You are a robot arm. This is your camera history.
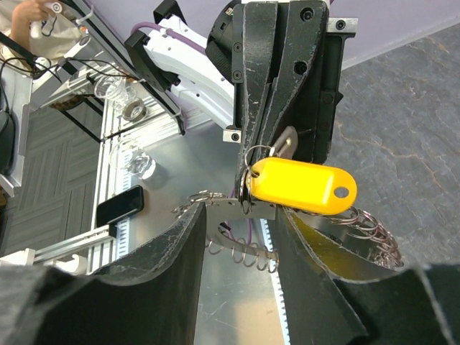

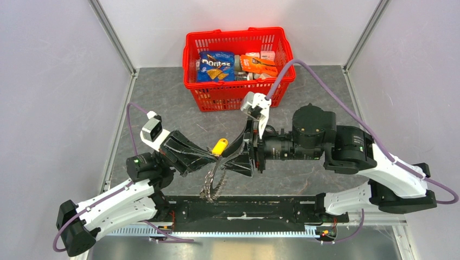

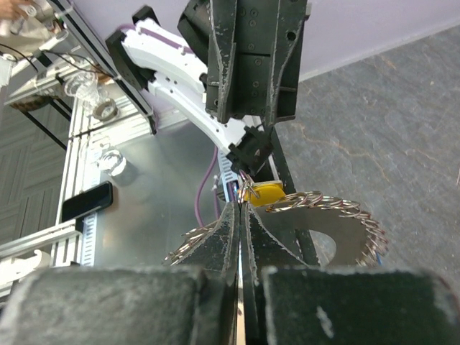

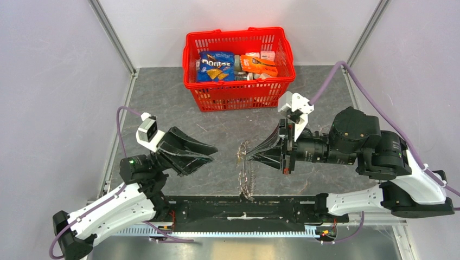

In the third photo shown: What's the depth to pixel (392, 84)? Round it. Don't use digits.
Seventy-two centimetres
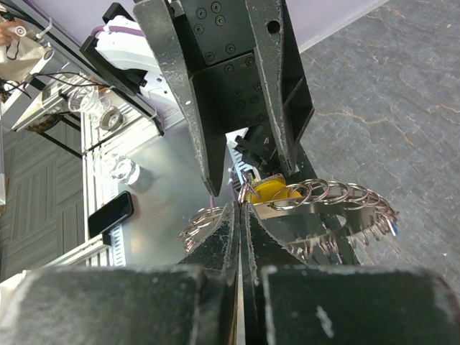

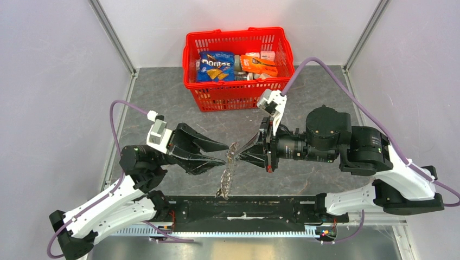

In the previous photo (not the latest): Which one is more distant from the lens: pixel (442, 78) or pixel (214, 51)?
Pixel (442, 78)
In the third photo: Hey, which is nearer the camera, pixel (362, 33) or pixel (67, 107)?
Pixel (362, 33)
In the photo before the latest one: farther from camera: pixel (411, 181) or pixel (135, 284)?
Pixel (411, 181)
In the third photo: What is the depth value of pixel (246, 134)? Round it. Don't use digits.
Fifty-eight centimetres
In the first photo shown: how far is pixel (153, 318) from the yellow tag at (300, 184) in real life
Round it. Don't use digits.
Nine centimetres
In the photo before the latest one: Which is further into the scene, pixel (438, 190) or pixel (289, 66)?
Pixel (438, 190)
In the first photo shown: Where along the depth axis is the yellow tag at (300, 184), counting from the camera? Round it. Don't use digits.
Thirteen centimetres
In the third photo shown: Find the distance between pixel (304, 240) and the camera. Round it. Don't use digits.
Sixty-one centimetres
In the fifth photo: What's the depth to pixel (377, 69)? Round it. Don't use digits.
Sixty-five centimetres
